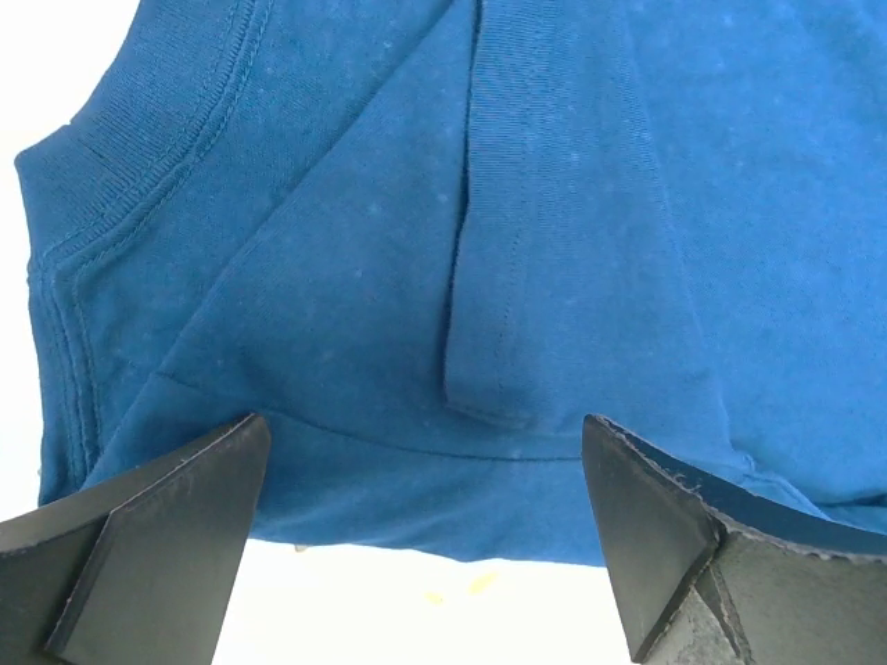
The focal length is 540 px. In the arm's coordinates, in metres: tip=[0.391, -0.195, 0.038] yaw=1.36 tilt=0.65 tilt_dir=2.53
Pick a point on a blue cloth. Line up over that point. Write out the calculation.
Blue cloth: pixel (430, 232)
Where the gripper would land: (410, 406)
Gap right in the image ≈ 0.007 m
Gap up in the image ≈ 0.052 m
Image right, in the arm's axes = (cos(yaw), sin(yaw)) = (cos(1.36), sin(1.36)) = (0.209, 0.978)
Image up, in the arm's axes = (-sin(yaw), cos(yaw)) = (-0.978, 0.209)
Move = gap right × image right + gap up × image up = 0.007 × (0.209, 0.978) + 0.052 × (-0.978, 0.209) = (-0.049, 0.018) m
Goal = tip + move = (0.391, -0.195) + (-0.049, 0.018) = (0.342, -0.177) m
Distance to move = √((-0.049)² + 0.018²) = 0.052 m
Lined up already (within 0.02 m)? 0.052 ≥ 0.02, so no
